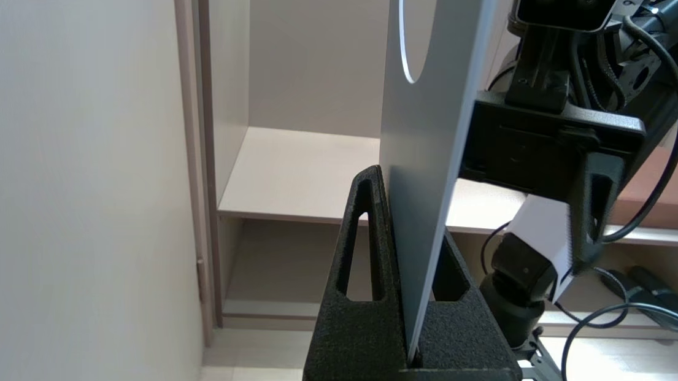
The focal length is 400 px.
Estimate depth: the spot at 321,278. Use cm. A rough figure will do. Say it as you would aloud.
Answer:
One hundred fifteen centimetres.
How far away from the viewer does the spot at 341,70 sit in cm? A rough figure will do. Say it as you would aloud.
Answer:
One hundred sixteen centimetres.
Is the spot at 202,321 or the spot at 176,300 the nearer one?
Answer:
The spot at 176,300.
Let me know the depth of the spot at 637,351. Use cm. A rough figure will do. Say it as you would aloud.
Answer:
One hundred eighteen centimetres.
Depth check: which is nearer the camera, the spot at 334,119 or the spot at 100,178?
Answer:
The spot at 100,178.
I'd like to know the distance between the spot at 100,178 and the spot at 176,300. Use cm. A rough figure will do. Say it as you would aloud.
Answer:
Thirty-seven centimetres.
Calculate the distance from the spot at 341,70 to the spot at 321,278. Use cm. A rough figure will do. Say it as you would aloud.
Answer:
Sixty-one centimetres.
